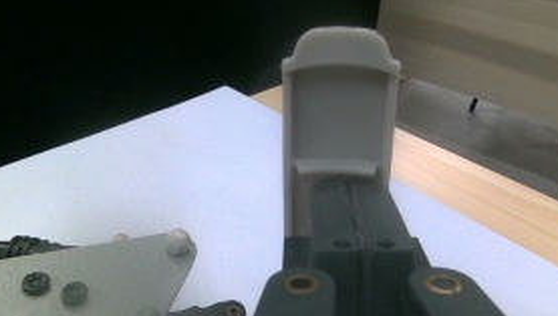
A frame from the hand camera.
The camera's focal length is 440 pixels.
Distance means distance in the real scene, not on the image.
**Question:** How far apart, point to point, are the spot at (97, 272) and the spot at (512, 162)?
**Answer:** approximately 173.9 cm

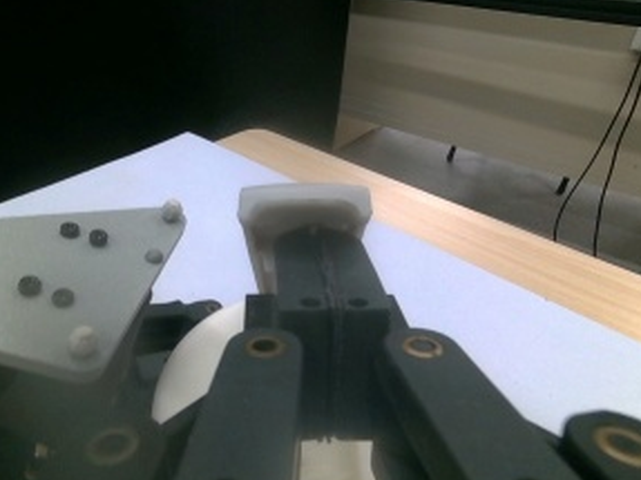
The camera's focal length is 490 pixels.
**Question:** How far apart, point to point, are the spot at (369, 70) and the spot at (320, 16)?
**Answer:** approximately 40.2 cm

